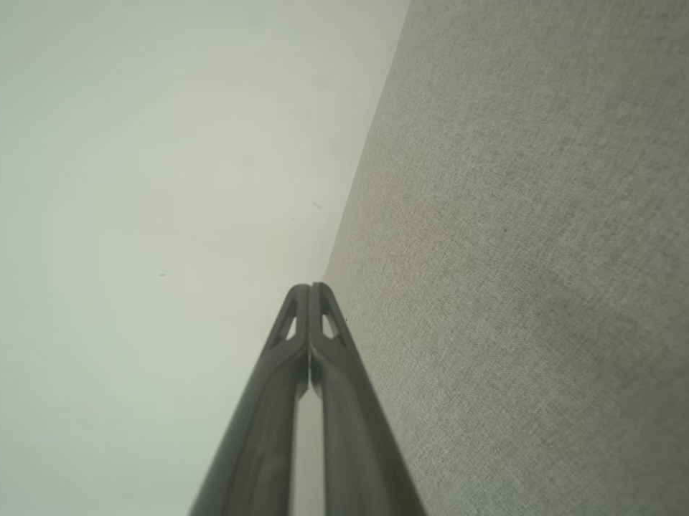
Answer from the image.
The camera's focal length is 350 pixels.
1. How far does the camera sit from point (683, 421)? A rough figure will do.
~104 millimetres
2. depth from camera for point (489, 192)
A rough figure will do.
~207 millimetres
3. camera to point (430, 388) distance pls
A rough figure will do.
~209 millimetres
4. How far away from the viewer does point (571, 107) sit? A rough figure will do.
~171 millimetres
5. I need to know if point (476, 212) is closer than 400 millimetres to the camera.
yes
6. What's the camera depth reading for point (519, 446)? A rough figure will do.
~149 millimetres
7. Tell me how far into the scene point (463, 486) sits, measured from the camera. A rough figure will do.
~168 millimetres
